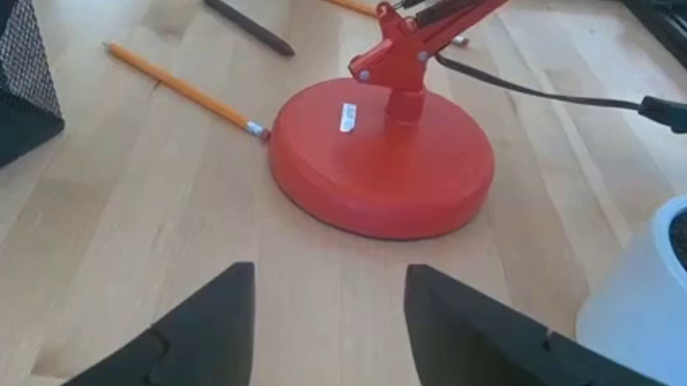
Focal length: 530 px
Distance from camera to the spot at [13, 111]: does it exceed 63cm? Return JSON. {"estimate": false}
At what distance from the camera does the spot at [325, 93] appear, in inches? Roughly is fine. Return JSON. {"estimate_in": 15}
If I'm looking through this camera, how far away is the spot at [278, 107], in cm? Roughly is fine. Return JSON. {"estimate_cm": 41}
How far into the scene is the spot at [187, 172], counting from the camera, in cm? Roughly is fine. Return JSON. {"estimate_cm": 33}
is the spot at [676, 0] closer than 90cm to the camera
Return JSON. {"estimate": true}
